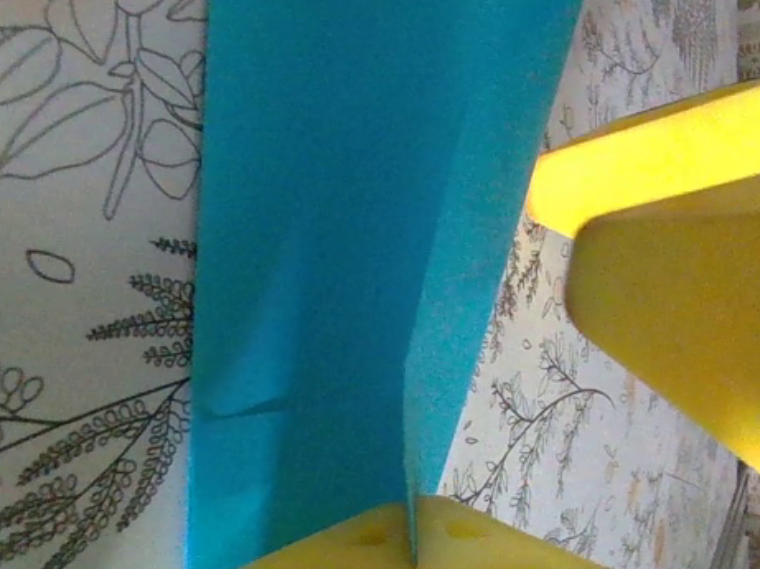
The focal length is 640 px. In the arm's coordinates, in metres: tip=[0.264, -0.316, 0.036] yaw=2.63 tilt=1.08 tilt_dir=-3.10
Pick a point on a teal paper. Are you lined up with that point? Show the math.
Teal paper: pixel (389, 38)
Where the gripper would land, going straight down: (315, 511)
Offset right in the picture ~ 0.015 m
Offset up in the picture ~ 0.081 m
Picture right, in the arm's axes = (cos(yaw), sin(yaw)) = (cos(2.63), sin(2.63)) = (-0.872, 0.490)
Picture up, in the arm's axes = (-sin(yaw), cos(yaw)) = (-0.490, -0.872)
Move = offset right * picture right + offset up * picture up = 0.015 * (-0.872, 0.490) + 0.081 * (-0.490, -0.872) = (-0.053, -0.063) m
Target = tip + move = (0.264, -0.316) + (-0.053, -0.063) = (0.211, -0.379) m
Distance to move = sqrt((-0.053)**2 + (-0.063)**2) = 0.082 m
Lined up (within 0.02 m)? 0.082 >= 0.02, so no
